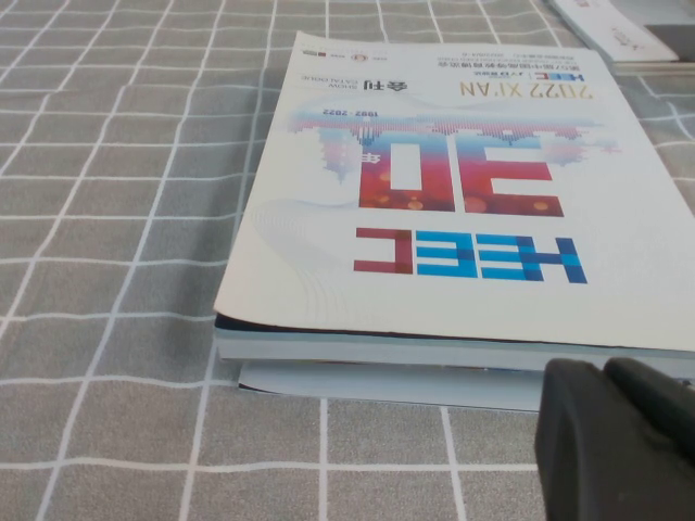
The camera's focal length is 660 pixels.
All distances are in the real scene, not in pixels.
dist the point at (123, 390) to the point at (541, 101) ... 27.9 centimeters
closest between the point at (541, 101) and the point at (327, 215) ... The point at (327, 215)
nearest pick (the point at (502, 486), the point at (582, 251)) ... The point at (502, 486)
the point at (498, 131) distance from viewpoint ... 36.4 centimeters
range to the point at (515, 388) ... 26.6 centimeters
